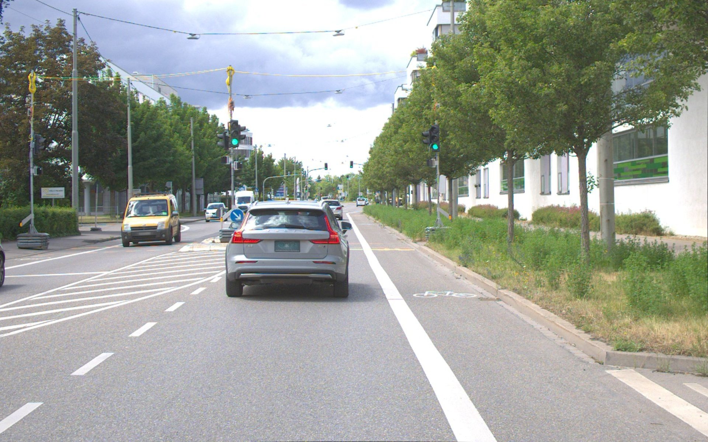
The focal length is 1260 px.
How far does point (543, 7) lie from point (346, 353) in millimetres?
10593

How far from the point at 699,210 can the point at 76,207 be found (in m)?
27.2

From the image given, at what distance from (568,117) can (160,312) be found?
8.72 metres

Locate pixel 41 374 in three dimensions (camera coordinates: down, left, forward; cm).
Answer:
(136, 268, 1094)

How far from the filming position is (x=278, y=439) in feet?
26.3

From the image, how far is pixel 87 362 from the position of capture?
38.3ft

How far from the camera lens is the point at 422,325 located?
597 inches

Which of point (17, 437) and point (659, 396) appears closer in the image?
point (17, 437)

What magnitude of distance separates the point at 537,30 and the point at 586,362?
1093cm

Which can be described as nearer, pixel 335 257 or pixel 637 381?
pixel 637 381

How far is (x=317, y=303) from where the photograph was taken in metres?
18.1

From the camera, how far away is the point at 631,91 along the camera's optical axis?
68.3 feet

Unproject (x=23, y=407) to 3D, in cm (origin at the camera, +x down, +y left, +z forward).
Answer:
(139, 240, 925)

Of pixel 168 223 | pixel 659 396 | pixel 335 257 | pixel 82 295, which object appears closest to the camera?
pixel 659 396

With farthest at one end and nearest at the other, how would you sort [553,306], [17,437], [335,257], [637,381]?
[335,257] > [553,306] > [637,381] > [17,437]

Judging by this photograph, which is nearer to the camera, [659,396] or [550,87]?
[659,396]

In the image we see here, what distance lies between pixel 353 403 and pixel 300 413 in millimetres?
658

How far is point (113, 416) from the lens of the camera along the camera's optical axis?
28.9 ft

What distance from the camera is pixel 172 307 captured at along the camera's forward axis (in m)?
17.3

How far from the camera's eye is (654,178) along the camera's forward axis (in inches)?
1858

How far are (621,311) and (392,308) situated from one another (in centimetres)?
397

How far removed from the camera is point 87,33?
57.3 meters

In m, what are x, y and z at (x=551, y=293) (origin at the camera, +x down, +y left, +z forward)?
(1.06, -2.78, 17.54)
